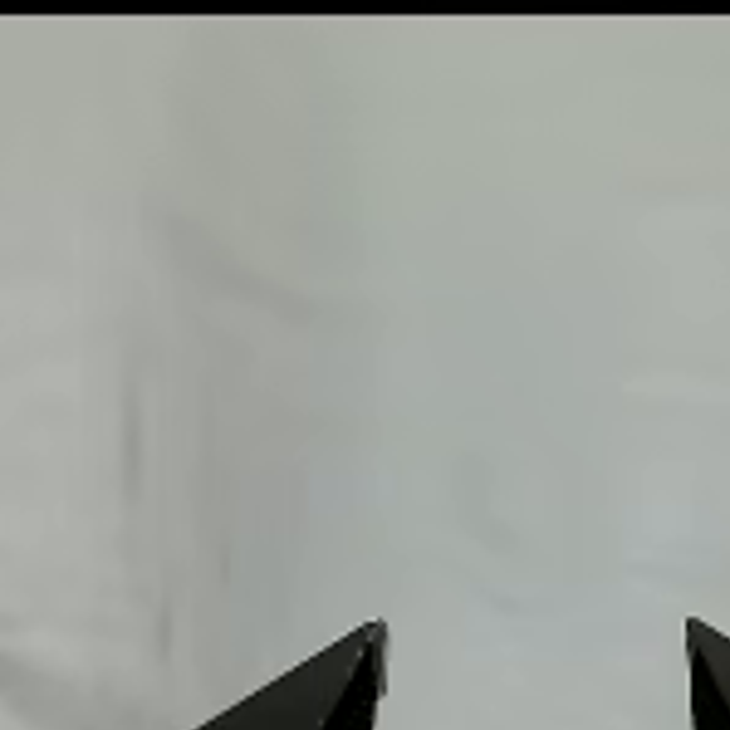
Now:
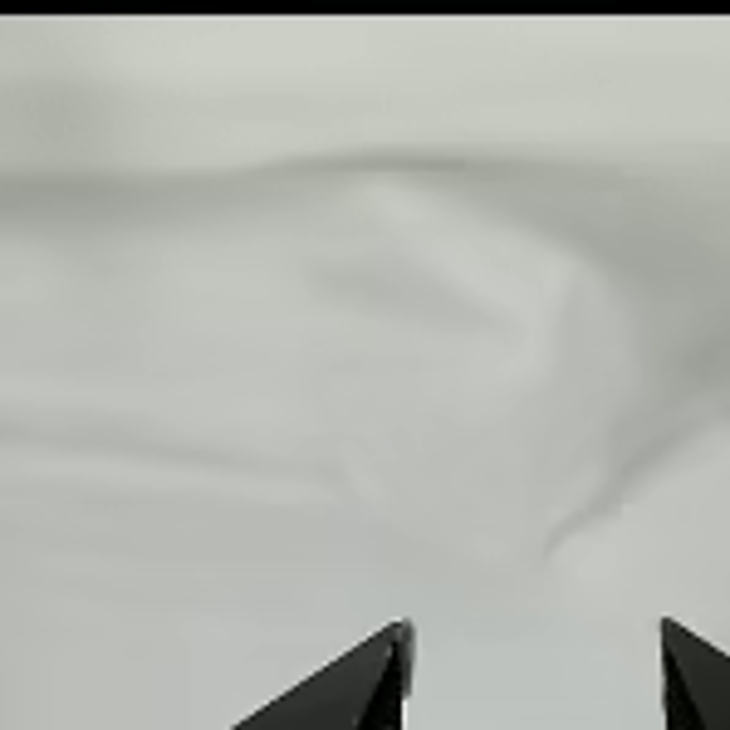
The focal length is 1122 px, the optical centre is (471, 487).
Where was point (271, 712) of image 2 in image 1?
on the gripper
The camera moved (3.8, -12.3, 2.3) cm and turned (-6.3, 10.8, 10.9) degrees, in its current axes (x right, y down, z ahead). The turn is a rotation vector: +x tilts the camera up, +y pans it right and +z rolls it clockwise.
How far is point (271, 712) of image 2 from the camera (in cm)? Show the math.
Same point in image 1: it moves with the camera, so can't triangulate
Depth by eye ≈ 13.3 cm
